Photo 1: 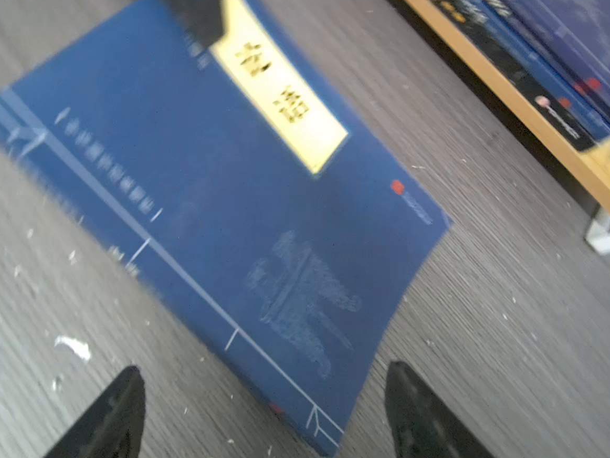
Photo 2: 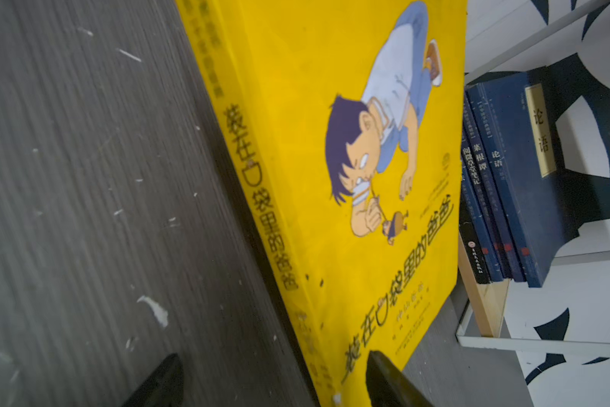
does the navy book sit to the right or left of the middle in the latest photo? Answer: right
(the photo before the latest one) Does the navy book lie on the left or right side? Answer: left
